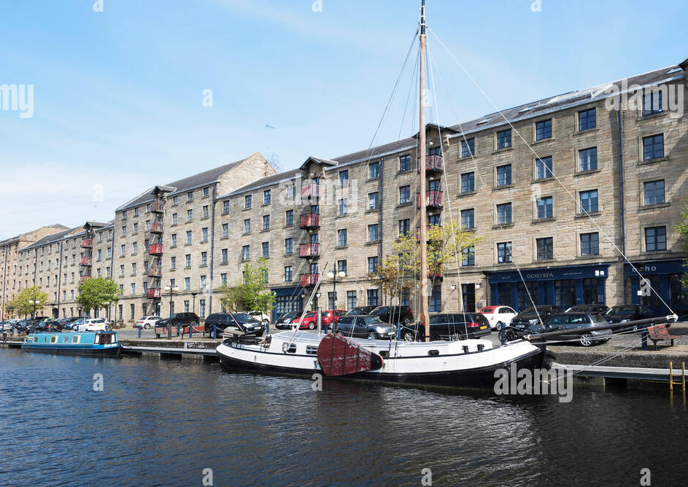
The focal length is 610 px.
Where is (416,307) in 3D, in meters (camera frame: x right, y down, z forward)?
(5.50, 4.83, 46.55)

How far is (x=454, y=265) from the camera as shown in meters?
49.0

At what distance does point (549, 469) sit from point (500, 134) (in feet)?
123

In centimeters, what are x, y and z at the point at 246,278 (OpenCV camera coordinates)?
(-921, 327, 5729)

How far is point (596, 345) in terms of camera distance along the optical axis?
28.8m

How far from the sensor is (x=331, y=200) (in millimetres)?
58286

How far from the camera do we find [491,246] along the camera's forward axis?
47.1 metres

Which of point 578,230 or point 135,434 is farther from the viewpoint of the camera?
point 578,230

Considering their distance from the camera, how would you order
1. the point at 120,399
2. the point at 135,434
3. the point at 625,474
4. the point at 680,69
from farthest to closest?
the point at 680,69 → the point at 120,399 → the point at 135,434 → the point at 625,474

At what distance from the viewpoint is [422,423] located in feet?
60.2

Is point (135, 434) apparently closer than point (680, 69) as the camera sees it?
Yes

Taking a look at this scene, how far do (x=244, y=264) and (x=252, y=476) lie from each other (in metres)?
53.2

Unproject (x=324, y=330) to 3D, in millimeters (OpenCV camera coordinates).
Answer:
(-1326, 5741, 40241)

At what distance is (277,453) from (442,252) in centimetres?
3150

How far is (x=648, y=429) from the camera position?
16.9 metres

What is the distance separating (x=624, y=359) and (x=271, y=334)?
1786cm

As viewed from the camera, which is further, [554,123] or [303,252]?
[303,252]

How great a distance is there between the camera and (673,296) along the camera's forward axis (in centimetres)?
3806

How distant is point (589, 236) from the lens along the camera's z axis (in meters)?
42.0

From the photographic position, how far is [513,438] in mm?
16334

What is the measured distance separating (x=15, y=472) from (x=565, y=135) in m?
40.3

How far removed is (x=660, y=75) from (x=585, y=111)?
17.0 ft

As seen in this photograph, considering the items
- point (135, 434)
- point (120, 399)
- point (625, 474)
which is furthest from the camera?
point (120, 399)
